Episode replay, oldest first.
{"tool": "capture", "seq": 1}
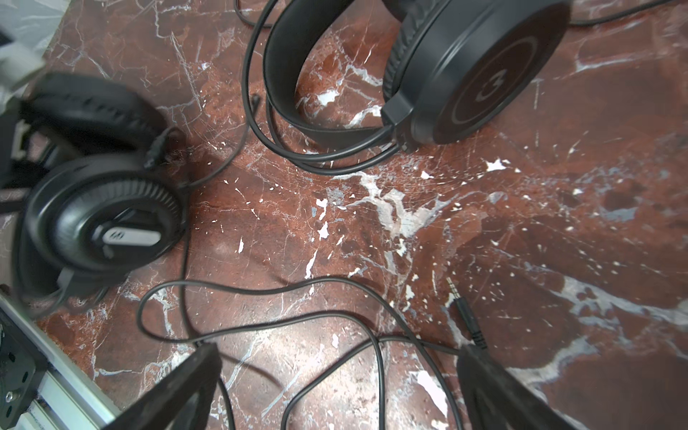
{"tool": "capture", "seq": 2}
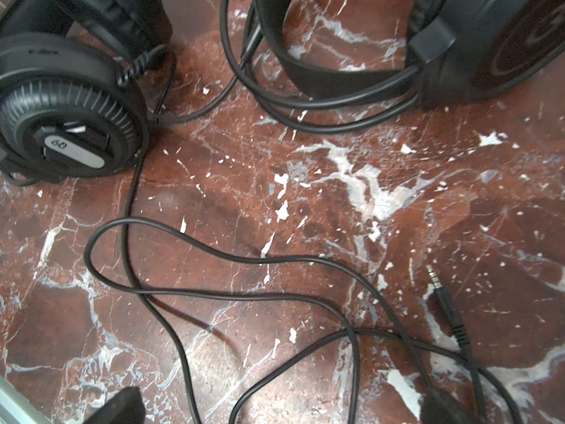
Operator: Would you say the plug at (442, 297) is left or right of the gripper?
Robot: Right
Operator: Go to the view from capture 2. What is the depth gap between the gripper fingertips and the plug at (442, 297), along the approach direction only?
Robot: About 0.072 meters
